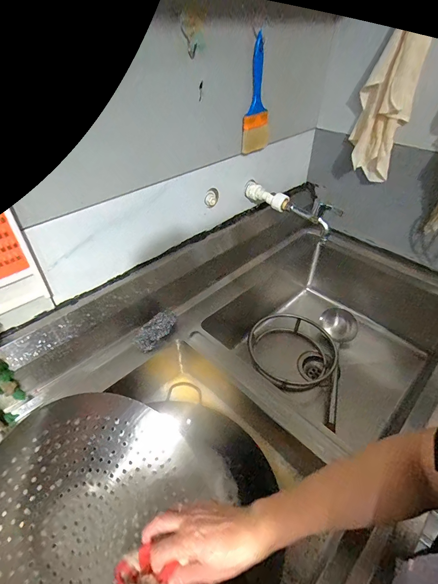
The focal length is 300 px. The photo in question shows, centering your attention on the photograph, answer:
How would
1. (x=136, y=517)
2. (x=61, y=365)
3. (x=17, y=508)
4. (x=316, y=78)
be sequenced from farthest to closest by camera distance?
(x=316, y=78), (x=61, y=365), (x=136, y=517), (x=17, y=508)

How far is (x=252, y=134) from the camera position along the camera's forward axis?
69.0cm

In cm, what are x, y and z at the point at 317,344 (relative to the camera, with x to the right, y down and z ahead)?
(30.0, 16.0, 91.2)

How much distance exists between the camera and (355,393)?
3.027 feet

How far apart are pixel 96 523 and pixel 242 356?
1.625ft

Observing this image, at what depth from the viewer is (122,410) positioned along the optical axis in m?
0.493

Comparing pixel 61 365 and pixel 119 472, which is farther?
pixel 61 365

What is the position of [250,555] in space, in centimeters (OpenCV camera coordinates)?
(3.6, 30.1, 34.4)

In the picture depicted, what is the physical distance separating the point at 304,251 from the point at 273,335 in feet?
1.061

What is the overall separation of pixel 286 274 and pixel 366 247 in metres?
0.278

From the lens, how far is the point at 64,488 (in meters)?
0.413

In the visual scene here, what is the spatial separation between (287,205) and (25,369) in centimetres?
65.1

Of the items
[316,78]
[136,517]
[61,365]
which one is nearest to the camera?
[136,517]

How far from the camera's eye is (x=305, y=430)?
50.8cm

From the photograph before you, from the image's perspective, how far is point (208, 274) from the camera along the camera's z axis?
0.811 m

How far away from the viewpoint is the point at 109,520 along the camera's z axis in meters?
0.423

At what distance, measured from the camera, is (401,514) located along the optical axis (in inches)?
13.68

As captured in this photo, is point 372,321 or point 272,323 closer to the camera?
point 272,323

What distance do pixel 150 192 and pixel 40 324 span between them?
1.106 ft

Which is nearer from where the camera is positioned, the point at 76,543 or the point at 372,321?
the point at 76,543

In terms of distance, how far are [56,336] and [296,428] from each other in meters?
0.451

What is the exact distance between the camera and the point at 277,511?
1.234 ft

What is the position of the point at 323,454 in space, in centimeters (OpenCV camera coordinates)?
(16.7, 26.0, 48.3)
